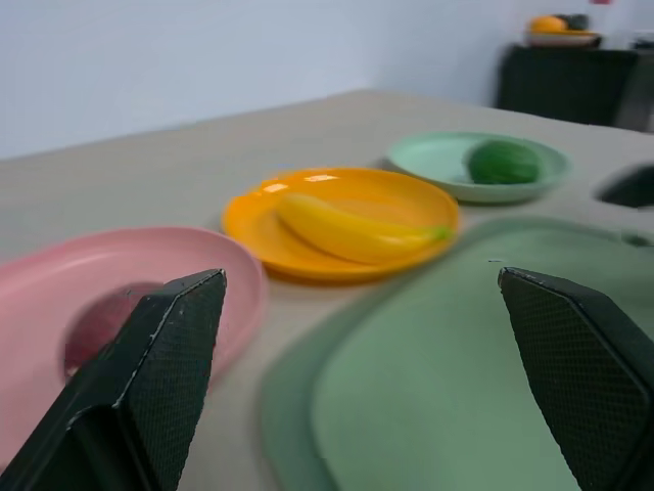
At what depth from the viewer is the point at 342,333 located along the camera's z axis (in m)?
0.233

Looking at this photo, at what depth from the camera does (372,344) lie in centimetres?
22.5

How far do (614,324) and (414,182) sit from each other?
326mm

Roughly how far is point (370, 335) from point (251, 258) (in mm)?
87

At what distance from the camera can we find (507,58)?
110.0 centimetres

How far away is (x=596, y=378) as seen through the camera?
6.6cm

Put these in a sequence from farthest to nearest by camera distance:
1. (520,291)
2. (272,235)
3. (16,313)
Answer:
1. (272,235)
2. (16,313)
3. (520,291)

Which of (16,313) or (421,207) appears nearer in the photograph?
(16,313)

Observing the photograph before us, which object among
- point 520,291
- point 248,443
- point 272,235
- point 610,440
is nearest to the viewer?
point 610,440

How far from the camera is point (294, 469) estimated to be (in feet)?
0.545

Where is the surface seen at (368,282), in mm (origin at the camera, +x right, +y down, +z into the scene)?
(28, 24, 275)

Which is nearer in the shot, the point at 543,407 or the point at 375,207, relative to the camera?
the point at 543,407

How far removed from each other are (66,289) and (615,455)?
31.4 centimetres

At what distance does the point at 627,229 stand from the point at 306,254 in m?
0.273

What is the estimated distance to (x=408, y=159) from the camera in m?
0.461

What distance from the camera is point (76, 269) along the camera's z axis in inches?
11.86

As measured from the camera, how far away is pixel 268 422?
0.186 metres

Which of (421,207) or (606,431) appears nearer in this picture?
(606,431)

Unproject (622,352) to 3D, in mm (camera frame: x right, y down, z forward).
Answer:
(46, 16, 61)

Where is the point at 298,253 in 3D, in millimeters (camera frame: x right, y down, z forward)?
(-22, 4, 311)

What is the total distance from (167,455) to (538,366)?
75 mm

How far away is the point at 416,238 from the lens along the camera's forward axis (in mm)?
290
